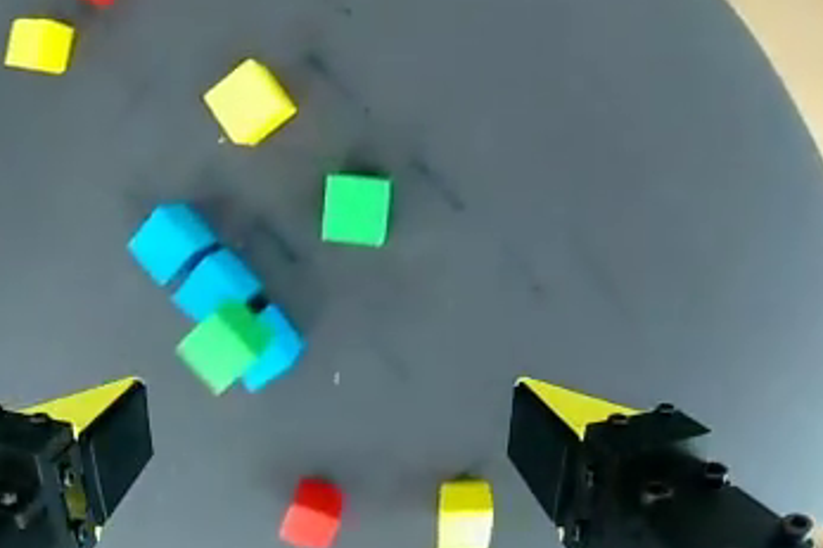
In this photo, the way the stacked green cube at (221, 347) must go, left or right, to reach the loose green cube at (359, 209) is right.
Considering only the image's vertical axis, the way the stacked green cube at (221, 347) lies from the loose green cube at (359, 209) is down.
